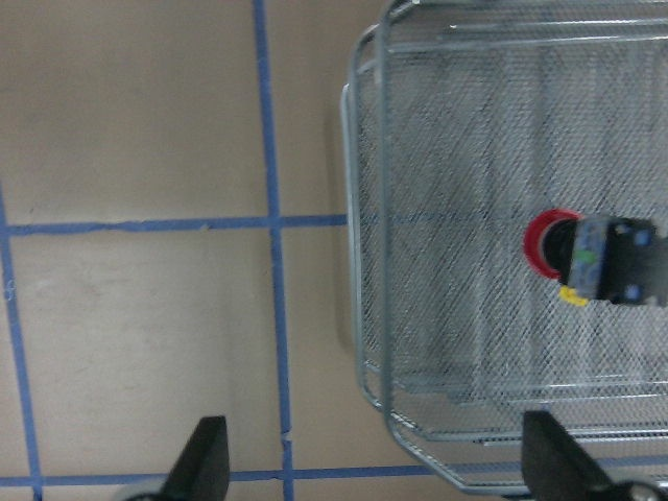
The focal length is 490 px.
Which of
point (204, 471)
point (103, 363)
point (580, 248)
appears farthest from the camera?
point (103, 363)

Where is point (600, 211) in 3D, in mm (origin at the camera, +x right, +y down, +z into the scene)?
(225, -33, 412)

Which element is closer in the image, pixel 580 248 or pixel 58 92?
pixel 580 248

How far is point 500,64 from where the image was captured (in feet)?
1.307

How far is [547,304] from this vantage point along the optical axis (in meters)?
0.424

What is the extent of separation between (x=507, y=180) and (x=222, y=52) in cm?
26.2

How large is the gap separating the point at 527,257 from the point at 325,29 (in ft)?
0.821

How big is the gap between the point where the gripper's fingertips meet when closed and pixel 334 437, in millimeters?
318

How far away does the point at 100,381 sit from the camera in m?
0.446

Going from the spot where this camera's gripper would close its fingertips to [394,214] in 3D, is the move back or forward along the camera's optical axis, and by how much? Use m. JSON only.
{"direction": "forward", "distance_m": 0.255}

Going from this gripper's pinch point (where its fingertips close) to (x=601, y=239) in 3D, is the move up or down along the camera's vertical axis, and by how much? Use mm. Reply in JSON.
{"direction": "up", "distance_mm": 64}

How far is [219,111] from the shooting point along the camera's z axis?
0.413 m

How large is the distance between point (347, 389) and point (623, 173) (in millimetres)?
305

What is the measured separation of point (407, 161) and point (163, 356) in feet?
0.916

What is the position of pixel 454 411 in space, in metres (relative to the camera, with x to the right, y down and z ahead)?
(0.108, 0.146, 0.441)

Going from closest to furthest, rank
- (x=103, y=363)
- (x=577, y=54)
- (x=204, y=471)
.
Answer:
(x=204, y=471) → (x=577, y=54) → (x=103, y=363)

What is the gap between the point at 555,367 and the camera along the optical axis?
432 millimetres

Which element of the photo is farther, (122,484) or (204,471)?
(122,484)

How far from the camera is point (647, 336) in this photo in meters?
0.428

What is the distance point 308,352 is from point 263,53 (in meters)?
0.263

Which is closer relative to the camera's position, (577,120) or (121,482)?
(577,120)

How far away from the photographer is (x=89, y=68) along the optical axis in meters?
0.407

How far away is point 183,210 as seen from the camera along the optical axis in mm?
424

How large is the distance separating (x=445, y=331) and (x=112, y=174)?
1.052 feet

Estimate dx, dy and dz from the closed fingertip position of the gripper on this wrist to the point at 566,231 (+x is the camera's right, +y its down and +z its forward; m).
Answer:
(0.149, -0.071, 0.180)

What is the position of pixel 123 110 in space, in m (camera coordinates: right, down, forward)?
(-0.180, -0.119, 0.412)

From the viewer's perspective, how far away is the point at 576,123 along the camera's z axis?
1.322 feet
